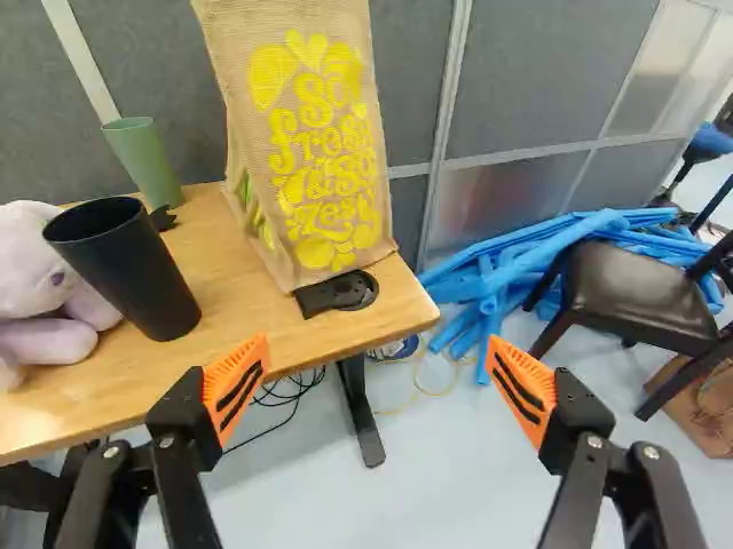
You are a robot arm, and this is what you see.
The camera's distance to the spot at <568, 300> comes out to 0.839 metres.
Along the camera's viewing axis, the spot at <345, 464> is 0.871 metres out.
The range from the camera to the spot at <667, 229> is 1.513 metres.
